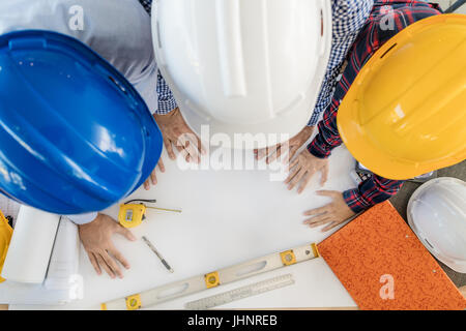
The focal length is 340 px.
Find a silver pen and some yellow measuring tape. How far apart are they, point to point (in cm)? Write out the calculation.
Silver pen: pixel (157, 253), depth: about 95.4 cm
Yellow measuring tape: pixel (137, 212), depth: about 94.7 cm
Gap in the image plane: about 13.0 cm
Depth gap = 95.4 - 94.7 = 0.7 cm
Distance = sqrt(gap in the image plane^2 + depth gap^2) = sqrt(13.0^2 + 0.7^2) = 13.0 cm
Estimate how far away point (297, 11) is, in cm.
58.7
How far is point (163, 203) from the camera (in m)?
0.984
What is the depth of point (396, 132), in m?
0.692
